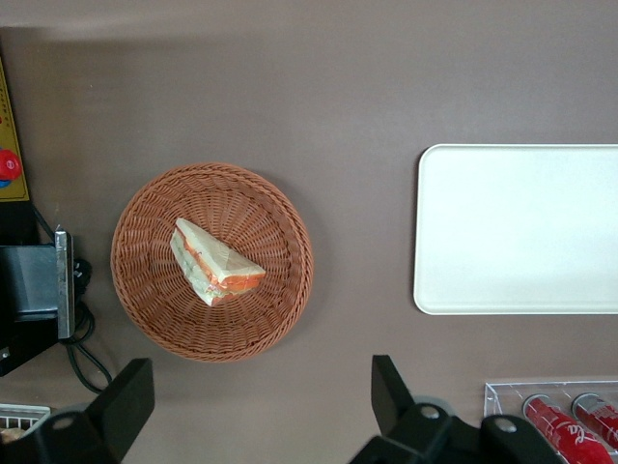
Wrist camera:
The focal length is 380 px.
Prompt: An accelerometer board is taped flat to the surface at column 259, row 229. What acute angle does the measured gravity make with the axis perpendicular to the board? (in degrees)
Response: 2

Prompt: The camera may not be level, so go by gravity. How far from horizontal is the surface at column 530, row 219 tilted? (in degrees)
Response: 0

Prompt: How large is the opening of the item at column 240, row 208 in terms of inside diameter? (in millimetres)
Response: 275

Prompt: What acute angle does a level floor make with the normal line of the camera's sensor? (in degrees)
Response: 83

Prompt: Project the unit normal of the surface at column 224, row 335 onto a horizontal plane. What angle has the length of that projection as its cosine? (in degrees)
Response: 40

